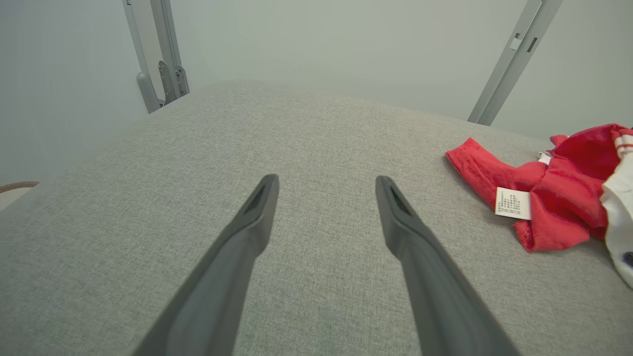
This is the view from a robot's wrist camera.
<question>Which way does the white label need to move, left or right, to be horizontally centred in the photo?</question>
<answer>Left.</answer>
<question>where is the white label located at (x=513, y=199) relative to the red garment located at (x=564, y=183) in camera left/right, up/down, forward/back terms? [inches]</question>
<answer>Left by 1.8 inches; down by 0.6 inches; forward by 0.2 inches.</answer>
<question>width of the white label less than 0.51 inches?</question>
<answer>No.</answer>
